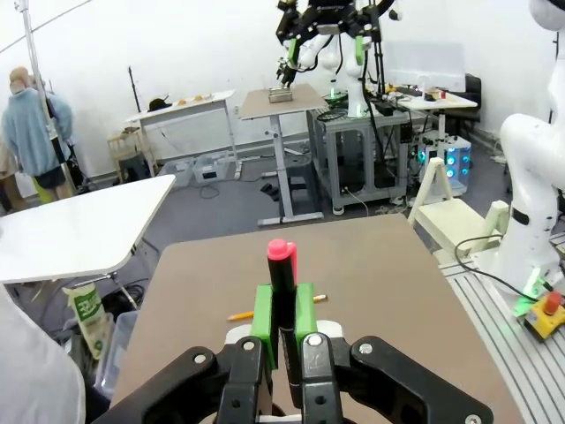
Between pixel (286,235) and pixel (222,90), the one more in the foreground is pixel (286,235).
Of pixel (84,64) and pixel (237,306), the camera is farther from pixel (84,64).
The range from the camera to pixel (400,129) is two hundred fifteen centimetres.
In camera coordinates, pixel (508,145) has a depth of fifty-four centimetres.
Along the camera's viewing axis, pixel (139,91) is three hundred fifty-six centimetres out.
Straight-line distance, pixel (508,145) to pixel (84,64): four hundred forty-eight centimetres.
